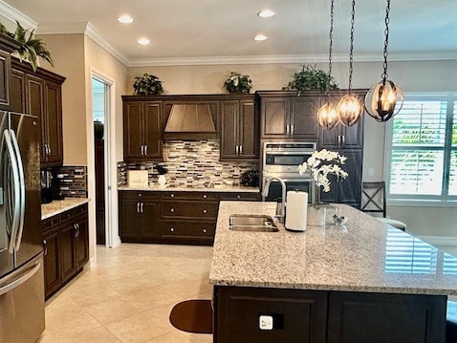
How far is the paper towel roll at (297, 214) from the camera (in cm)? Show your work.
Edge pixels: (297, 191), (295, 232)
Real size ≈ 29.2 cm
Size in the image = √((297 − 295)² + (232 − 191)²) = 41 px
Focal length ≈ 360 px
Depth = focal length × real size / size in the image = 360 × 29.2 / 41 = 256.4 cm
